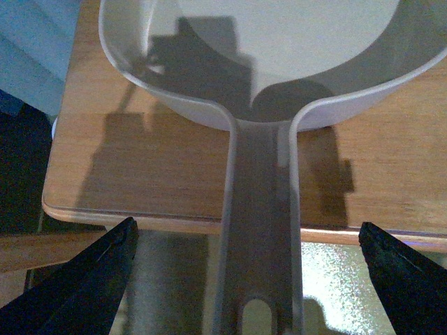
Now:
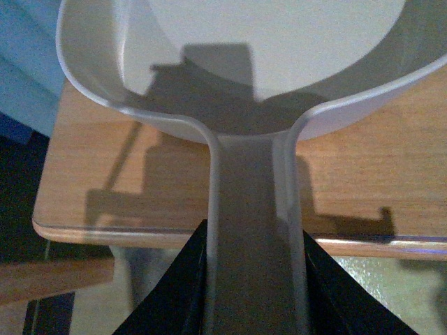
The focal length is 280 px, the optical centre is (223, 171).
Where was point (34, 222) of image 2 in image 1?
[44, 203]
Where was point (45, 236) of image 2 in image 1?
[54, 216]
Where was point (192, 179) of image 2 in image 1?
[191, 169]
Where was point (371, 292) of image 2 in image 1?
[350, 269]
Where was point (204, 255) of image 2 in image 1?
on the gripper
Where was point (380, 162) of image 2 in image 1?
[361, 160]
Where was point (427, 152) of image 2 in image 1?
[402, 153]
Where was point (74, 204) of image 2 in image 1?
[80, 187]
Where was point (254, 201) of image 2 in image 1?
moved
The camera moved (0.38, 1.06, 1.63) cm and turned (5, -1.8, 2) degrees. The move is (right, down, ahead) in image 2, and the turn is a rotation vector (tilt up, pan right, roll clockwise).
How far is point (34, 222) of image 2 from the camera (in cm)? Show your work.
Same point in image 1: (44, 203)
Lens distortion: small
Without the rotation = (44, 203) rotated by (-5, 1.8, -2) degrees = (55, 233)
Shift in x = 55 - 34 = 21 px
Pixels from centre = 55 - 223 = -168 px
Depth = (focal length * move right - pixels from centre * move ahead) / shift = (280 * 0.38 - (-168) * 1.63) / 21 = (106.4 - (-273.84)) / 21 = 380.24 / 21 = 18.1 cm
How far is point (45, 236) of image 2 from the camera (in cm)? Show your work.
Same point in image 1: (54, 216)
Lens distortion: small
Without the rotation = (54, 216) rotated by (-5, 1.8, -2) degrees = (65, 246)
Shift in x = 65 - 45 = 20 px
Pixels from centre = 65 - 223 = -158 px
Depth = (focal length * move right - pixels from centre * move ahead) / shift = (280 * 0.38 - (-158) * 1.63) / 20 = (106.4 - (-257.54)) / 20 = 363.94 / 20 = 18.2 cm
